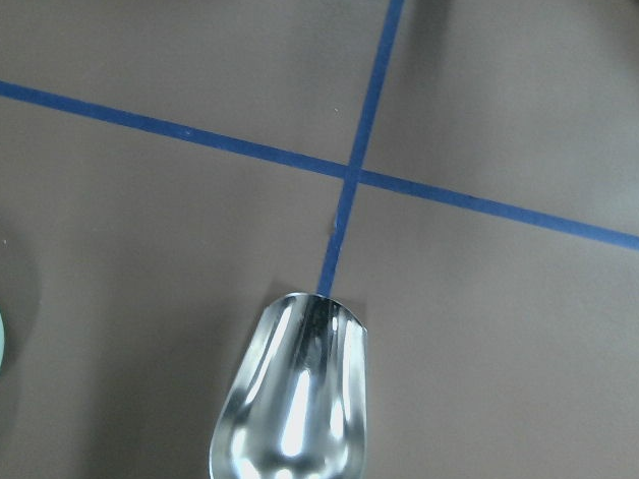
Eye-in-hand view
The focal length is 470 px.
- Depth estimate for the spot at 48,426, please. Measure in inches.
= 12.6
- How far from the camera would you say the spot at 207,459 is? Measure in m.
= 0.327
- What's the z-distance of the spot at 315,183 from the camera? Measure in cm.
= 33.0
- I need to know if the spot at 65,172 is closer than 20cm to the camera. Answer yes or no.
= No.
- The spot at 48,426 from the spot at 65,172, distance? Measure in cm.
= 17.4
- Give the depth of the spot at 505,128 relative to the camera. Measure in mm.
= 337
